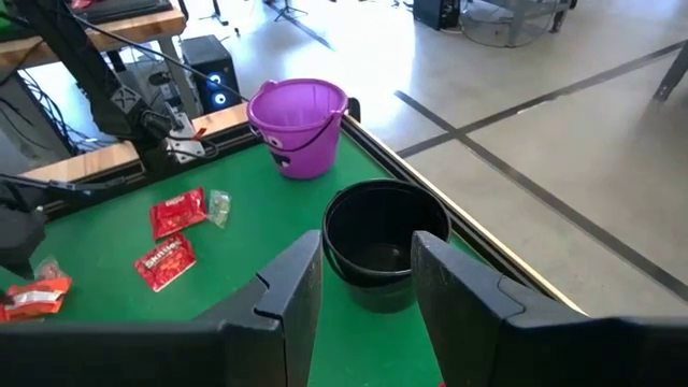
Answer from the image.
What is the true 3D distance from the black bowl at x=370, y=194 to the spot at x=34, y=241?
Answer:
393 millimeters
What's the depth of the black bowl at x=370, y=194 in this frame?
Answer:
464 millimeters
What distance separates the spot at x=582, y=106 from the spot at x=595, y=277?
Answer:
1402 millimeters
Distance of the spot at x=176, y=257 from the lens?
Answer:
519 millimeters
